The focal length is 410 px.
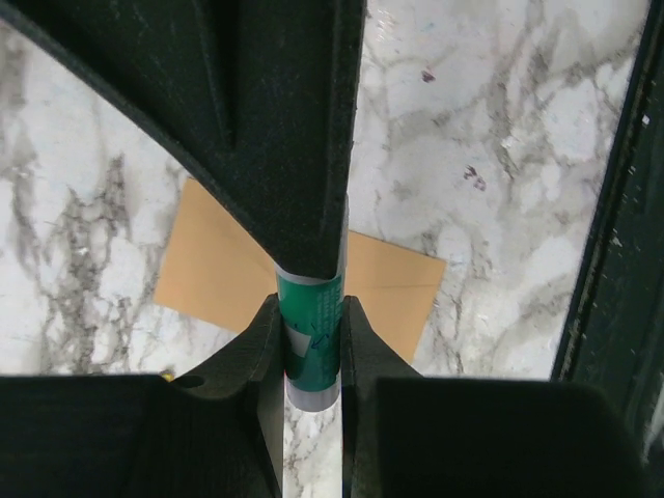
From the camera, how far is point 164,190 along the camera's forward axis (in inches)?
13.39

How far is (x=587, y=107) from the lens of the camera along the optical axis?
0.294 meters

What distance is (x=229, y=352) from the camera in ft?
0.297

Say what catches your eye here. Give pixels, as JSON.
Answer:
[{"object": "glue stick", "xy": [312, 358]}]

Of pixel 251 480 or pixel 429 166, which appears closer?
pixel 251 480

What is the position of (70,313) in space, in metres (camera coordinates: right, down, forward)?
(-0.237, 0.053, 0.360)

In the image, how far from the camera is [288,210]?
0.089m

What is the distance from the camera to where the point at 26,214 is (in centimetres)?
35.9

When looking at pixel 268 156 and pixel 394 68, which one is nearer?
pixel 268 156

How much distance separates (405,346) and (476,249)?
0.307 feet

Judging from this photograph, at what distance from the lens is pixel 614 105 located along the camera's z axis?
11.47 inches

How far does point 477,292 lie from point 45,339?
380 millimetres

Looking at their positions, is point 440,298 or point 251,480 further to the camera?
point 440,298

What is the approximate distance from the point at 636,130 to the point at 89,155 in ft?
1.421

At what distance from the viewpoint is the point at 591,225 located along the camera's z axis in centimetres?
30.0

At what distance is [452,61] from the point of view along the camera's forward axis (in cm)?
30.3

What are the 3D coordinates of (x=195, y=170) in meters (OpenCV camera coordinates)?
(-0.029, -0.018, 0.085)

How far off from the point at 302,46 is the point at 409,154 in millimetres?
256
